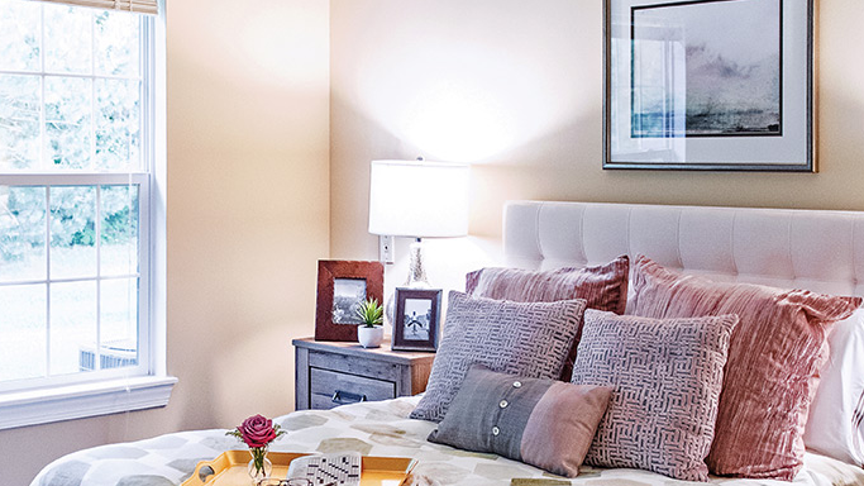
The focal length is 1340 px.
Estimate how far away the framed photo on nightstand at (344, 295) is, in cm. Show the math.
Edges: (349, 260), (349, 341)
Real span ≈ 29.8 cm
Span in pixels = 341 - 260 = 81 px
Distance from the camera = focal length * real span / span in pixels = 1340 * 29.8 / 81 = 493.0 cm
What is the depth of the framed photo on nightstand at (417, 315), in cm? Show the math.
Edges: (417, 288), (417, 350)
Real span ≈ 21.9 cm
Span in pixels = 350 - 288 = 62 px
Distance from the camera = focal length * real span / span in pixels = 1340 * 21.9 / 62 = 473.3 cm
